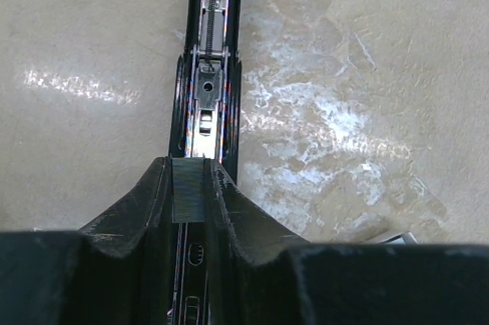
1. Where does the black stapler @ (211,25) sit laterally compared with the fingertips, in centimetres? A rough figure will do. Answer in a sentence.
To be in line with the black stapler @ (211,25), the fingertips should slide 1 centimetre to the right.
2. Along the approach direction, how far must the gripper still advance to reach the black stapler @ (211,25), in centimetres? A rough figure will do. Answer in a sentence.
The remaining forward travel before the fingers are even with the black stapler @ (211,25) is 6 centimetres.
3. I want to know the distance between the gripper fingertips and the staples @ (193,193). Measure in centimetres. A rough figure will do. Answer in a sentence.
The staples @ (193,193) sits 1 centimetre from the gripper's fingertips.
